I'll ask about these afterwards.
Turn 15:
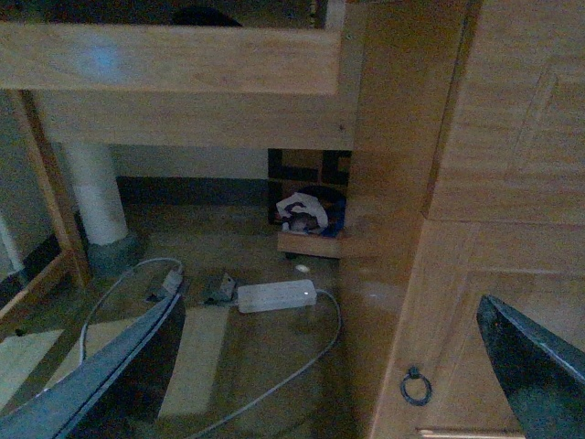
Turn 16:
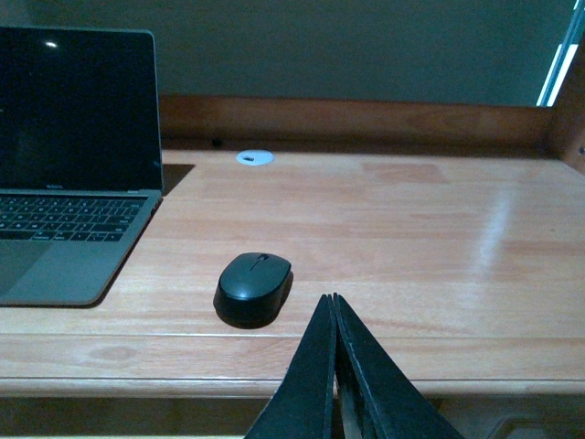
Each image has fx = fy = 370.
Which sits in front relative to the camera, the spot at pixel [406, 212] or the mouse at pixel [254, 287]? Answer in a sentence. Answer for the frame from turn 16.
The closer one is the mouse at pixel [254, 287].
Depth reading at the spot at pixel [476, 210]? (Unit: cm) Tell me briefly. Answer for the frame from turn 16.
About 48.6 centimeters from the camera.
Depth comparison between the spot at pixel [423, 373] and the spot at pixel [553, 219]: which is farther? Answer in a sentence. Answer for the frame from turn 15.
The spot at pixel [423, 373] lies farther out.
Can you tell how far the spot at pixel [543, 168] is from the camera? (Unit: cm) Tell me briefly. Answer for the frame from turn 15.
About 34.0 centimeters.
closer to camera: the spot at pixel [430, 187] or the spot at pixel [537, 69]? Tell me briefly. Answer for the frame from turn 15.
the spot at pixel [537, 69]
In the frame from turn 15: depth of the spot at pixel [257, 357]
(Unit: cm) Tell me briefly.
About 82.0 centimeters.
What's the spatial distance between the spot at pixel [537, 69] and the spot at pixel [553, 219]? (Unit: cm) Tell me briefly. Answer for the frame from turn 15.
Straight line: 15.9 centimeters.
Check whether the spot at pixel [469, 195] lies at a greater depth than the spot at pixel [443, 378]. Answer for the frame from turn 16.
yes
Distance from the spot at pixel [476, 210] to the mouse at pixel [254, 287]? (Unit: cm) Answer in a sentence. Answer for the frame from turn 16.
It's about 33.9 centimeters.
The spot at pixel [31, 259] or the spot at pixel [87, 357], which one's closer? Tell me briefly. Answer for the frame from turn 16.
Going with the spot at pixel [87, 357].
